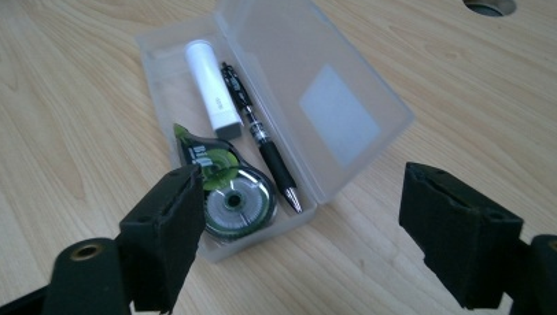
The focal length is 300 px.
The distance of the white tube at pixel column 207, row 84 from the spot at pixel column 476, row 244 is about 198 mm.
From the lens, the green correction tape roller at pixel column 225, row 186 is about 181 mm away.
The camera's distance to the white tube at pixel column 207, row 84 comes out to 222 mm.
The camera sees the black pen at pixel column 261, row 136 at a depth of 208 mm.
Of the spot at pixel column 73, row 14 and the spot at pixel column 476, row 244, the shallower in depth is the spot at pixel column 476, row 244.
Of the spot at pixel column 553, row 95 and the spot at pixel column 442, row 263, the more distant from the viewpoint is the spot at pixel column 553, row 95.
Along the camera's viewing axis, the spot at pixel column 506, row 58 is 257 mm out.
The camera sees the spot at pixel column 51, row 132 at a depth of 230 mm.
